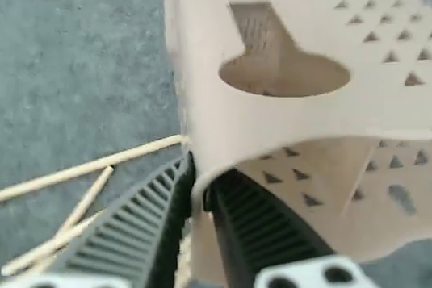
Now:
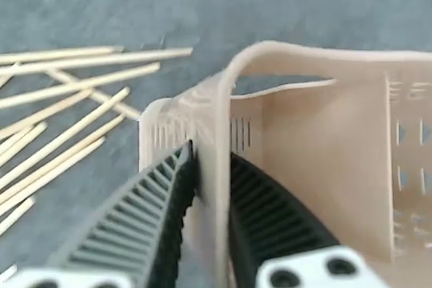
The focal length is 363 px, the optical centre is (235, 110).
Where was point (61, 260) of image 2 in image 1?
on the gripper
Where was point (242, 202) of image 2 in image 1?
on the gripper
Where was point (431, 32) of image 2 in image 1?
out of view
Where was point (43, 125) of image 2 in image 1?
hidden
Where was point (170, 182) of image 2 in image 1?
on the gripper
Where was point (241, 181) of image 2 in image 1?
on the gripper
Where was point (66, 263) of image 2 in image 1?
on the gripper
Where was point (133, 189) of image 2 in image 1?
on the gripper
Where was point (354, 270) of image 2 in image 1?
on the gripper
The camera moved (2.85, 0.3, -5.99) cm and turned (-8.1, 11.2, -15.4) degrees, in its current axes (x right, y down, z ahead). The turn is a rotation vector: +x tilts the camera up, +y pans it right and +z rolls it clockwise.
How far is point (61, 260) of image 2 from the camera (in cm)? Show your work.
In image 1: it moves with the camera, so can't triangulate
Depth ~ 8.1 cm
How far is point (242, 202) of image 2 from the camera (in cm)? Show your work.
In image 1: it moves with the camera, so can't triangulate
Depth ~ 10.3 cm
